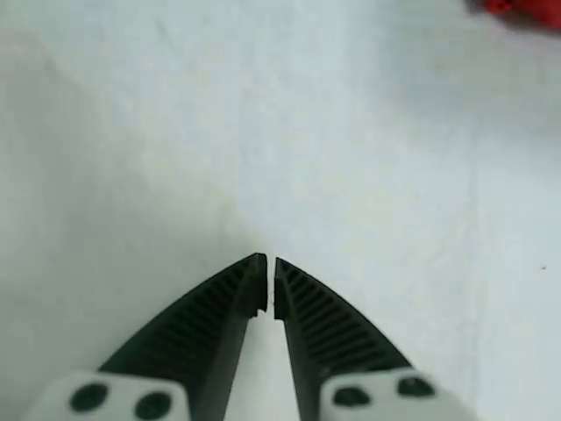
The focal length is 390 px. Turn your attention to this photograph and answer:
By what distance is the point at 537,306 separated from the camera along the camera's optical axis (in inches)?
5.77

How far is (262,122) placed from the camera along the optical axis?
0.147 m

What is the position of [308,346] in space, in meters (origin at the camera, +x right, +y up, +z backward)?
(0.004, -0.031, -0.091)

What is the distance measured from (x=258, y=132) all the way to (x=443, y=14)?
8.7 cm

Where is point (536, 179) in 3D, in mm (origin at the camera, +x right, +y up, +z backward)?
(94, 12, -151)

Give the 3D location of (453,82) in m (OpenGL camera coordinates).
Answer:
(0.063, 0.049, -0.153)

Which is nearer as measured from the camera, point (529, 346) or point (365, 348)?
point (365, 348)

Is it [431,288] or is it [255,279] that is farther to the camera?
[431,288]

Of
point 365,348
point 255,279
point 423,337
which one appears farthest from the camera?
point 423,337

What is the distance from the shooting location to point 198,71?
14.8cm

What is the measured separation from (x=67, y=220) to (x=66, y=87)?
0.049 m

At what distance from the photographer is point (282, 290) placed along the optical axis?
115 millimetres

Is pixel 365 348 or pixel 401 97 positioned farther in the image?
pixel 401 97

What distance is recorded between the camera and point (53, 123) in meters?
0.142

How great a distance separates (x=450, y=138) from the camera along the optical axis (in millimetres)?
151

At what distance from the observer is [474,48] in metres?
0.156

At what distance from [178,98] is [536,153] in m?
0.137

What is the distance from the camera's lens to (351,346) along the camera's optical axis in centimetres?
9.1

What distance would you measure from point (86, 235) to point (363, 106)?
4.36 inches

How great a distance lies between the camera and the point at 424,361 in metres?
0.142

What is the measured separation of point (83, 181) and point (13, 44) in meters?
0.059

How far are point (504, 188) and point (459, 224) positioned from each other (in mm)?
23

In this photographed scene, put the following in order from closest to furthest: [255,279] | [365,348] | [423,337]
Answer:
[365,348], [255,279], [423,337]
